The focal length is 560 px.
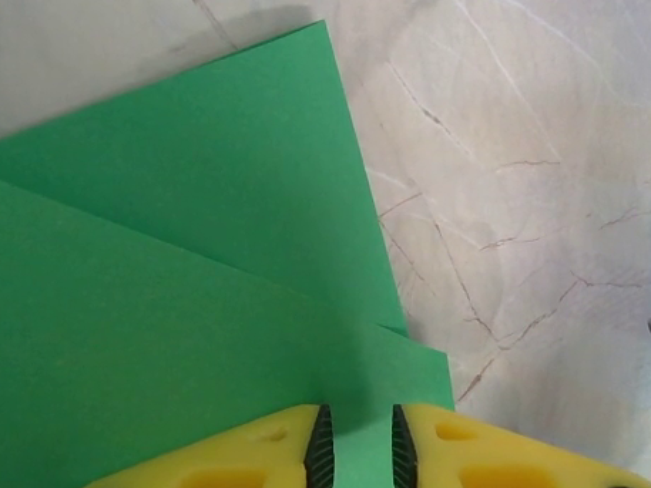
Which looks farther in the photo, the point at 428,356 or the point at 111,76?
the point at 428,356

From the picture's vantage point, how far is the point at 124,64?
0.064m

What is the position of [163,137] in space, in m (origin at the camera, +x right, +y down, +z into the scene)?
(-0.019, -0.013, 0.068)

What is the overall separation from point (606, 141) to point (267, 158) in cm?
10.5

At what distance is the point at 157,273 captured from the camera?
0.231ft

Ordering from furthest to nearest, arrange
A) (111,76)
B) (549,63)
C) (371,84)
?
1. (549,63)
2. (371,84)
3. (111,76)

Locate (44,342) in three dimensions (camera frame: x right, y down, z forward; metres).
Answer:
(-0.031, 0.011, 0.064)

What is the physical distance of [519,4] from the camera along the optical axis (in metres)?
0.107

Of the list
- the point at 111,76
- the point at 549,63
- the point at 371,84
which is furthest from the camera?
the point at 549,63

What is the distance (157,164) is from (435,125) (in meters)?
0.052

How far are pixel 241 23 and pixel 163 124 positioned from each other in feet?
0.056

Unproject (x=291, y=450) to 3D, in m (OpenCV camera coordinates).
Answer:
(-0.004, 0.027, 0.074)

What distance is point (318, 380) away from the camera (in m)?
0.090

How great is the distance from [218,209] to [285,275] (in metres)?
0.015

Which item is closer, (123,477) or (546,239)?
(123,477)

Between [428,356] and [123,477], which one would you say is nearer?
[123,477]

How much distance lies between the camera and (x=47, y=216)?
0.062 metres

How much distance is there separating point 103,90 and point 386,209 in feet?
0.162

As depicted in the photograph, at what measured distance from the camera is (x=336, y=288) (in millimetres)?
90

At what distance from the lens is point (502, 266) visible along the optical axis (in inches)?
4.80

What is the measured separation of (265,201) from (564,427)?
0.128m

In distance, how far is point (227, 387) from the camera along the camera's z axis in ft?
0.263

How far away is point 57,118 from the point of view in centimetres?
6.1
